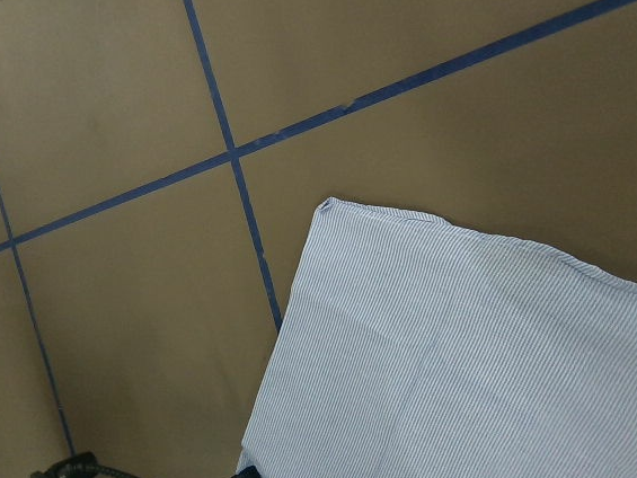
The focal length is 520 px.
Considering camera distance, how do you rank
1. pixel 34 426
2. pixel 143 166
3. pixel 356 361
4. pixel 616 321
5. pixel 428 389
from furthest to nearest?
pixel 34 426
pixel 143 166
pixel 356 361
pixel 428 389
pixel 616 321

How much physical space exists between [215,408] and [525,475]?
1.044 feet

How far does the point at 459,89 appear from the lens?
39.3cm

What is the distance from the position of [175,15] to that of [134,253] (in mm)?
257

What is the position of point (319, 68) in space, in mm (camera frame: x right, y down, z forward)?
(1, -146, 447)

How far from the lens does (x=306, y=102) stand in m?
0.46

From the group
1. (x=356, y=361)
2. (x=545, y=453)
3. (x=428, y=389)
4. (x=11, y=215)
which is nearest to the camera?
(x=545, y=453)

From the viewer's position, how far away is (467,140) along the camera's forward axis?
39.5cm

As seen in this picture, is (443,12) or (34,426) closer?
(443,12)

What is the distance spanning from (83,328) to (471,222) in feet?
1.64

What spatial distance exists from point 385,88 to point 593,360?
257 millimetres

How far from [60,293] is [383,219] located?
459 mm

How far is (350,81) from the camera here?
0.43m

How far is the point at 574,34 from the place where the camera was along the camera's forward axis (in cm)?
35.1

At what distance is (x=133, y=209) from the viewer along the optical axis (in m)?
0.58

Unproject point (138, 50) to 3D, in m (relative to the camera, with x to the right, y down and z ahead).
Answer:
(-0.187, -0.197, 0.546)

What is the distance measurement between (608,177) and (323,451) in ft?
1.11

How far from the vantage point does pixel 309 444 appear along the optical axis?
1.622ft

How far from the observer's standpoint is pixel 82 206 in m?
0.62

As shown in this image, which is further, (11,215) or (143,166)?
(11,215)

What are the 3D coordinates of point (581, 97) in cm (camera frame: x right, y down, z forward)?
(18.1, -9.8, 35.4)

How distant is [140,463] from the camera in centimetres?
64.0
